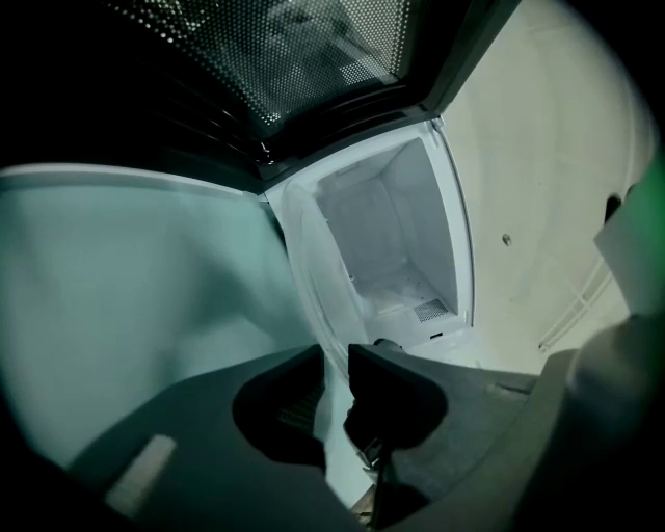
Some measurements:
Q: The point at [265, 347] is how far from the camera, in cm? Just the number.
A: 13.2
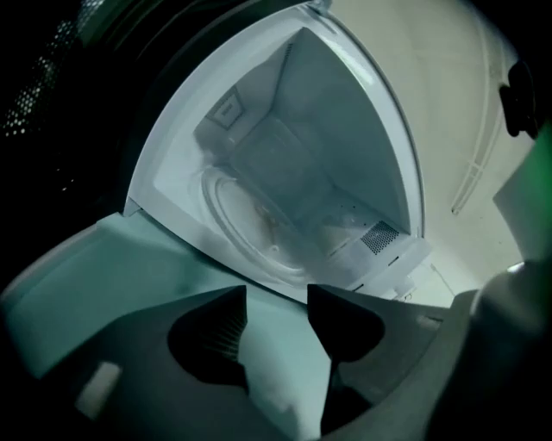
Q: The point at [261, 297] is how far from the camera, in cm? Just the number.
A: 15.4
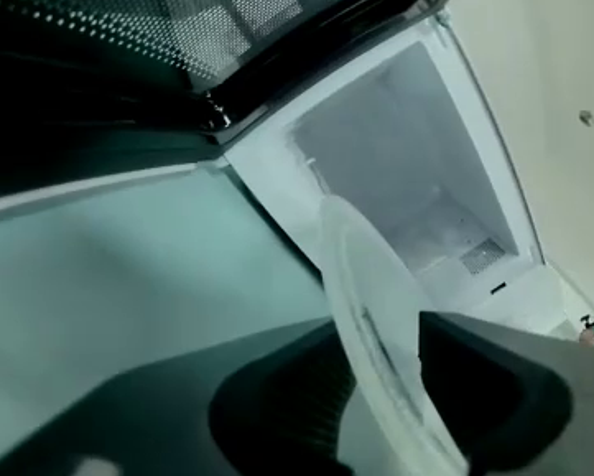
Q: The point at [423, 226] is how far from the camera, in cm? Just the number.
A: 42.3
